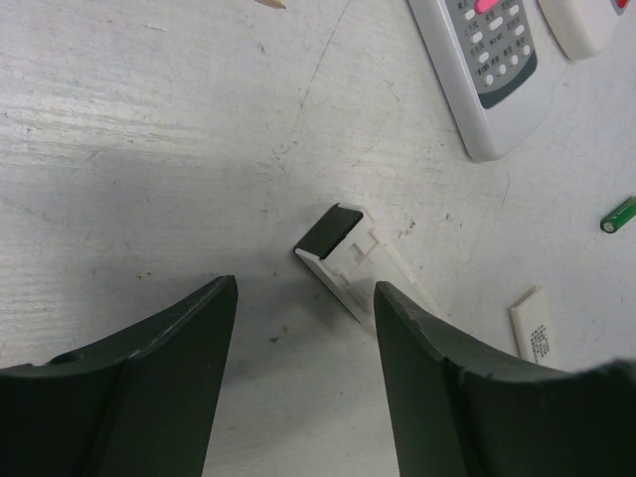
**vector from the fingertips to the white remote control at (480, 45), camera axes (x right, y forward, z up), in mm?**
(77, 21, 104)

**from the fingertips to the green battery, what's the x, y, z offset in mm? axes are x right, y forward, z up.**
(217, 117, 38)

